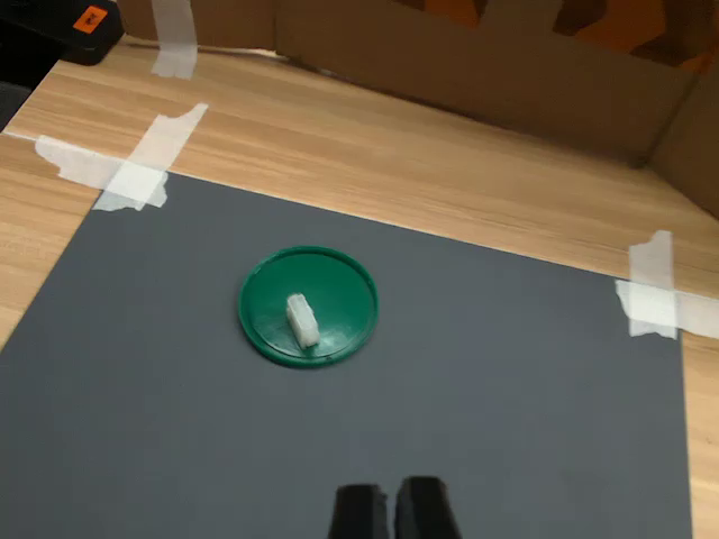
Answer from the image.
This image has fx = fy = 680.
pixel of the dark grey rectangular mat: (506, 393)
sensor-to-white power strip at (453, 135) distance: Not in view
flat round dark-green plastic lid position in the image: (343, 275)
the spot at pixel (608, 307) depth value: 18.1 inches
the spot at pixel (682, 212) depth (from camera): 20.3 inches
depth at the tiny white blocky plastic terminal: 16.0 inches
